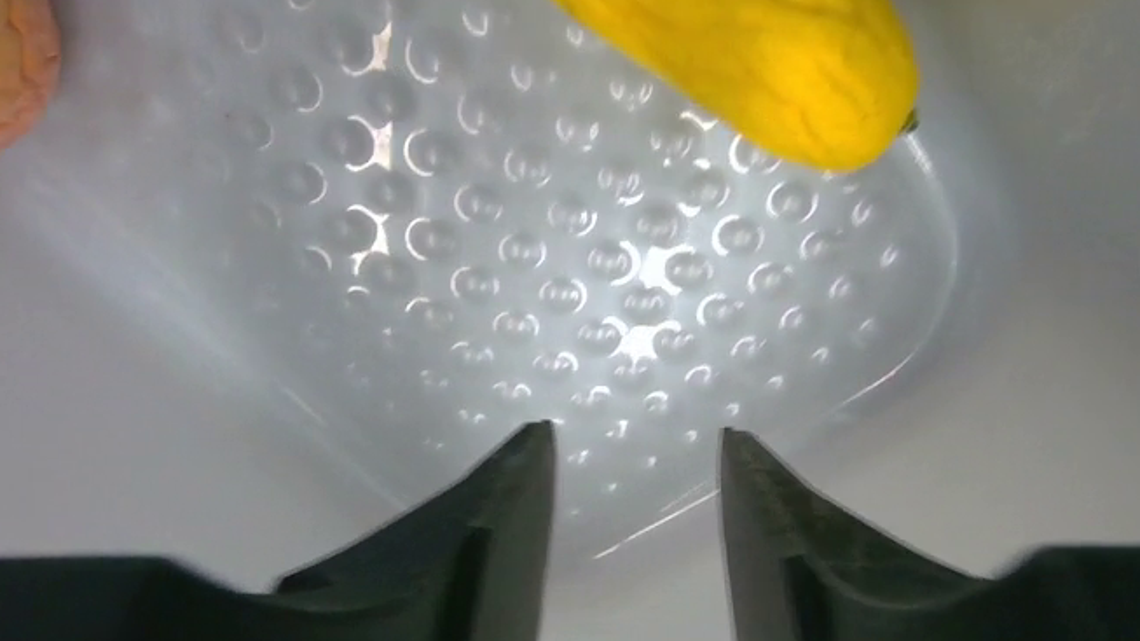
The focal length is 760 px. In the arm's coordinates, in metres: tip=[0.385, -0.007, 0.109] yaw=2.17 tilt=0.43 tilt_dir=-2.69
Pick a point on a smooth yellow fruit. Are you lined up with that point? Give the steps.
Smooth yellow fruit: at (748, 7)
Going straight down, the gripper lands at: (615, 275)
Error right in the picture ≈ 0.026 m
Error up in the picture ≈ 0.077 m
Picture right, in the arm's axes = (cos(yaw), sin(yaw)) = (cos(2.17), sin(2.17)) = (-0.564, 0.826)
Picture up, in the arm's axes = (-sin(yaw), cos(yaw)) = (-0.826, -0.564)
Move = error right × picture right + error up × picture up = 0.026 × (-0.564, 0.826) + 0.077 × (-0.826, -0.564) = (-0.078, -0.022) m
Goal = tip + move = (0.385, -0.007) + (-0.078, -0.022) = (0.307, -0.029) m
Distance to move = √((-0.078)² + (-0.022)²) = 0.081 m
Lined up (within 0.02 m)? 0.081 ≥ 0.02, so no
